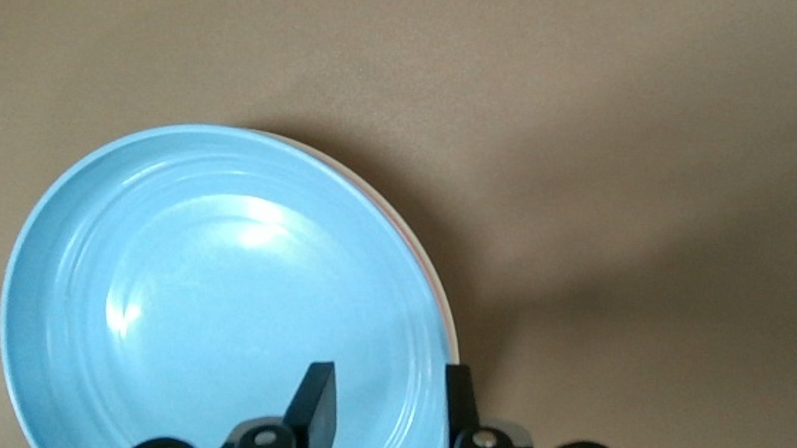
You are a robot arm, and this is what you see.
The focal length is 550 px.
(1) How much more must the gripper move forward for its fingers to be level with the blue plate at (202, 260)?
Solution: Roughly 86 millimetres.
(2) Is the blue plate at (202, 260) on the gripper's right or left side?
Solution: Left.
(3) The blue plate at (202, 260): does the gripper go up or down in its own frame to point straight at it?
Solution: Up.
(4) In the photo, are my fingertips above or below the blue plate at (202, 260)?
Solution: Below.
